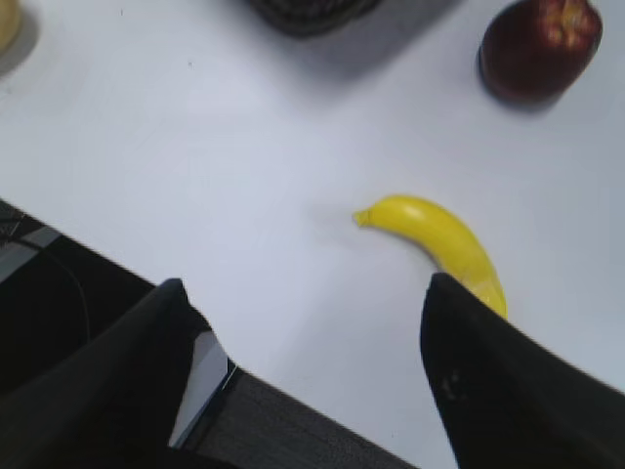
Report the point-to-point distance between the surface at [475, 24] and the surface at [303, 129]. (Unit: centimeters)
Just about 14.8cm.

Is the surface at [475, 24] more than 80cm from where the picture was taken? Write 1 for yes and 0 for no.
0

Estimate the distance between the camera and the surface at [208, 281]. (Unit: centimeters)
36.2cm, roughly.

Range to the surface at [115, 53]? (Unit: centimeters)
About 35.7cm.

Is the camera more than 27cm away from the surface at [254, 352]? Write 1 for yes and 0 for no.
1

